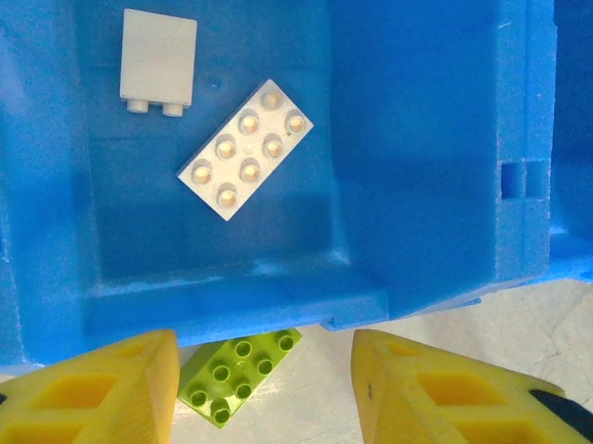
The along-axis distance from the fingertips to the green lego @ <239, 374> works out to 0.075 m.
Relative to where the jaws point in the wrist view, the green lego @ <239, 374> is 0.096 m down.
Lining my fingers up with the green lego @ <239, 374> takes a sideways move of 0.012 m left.
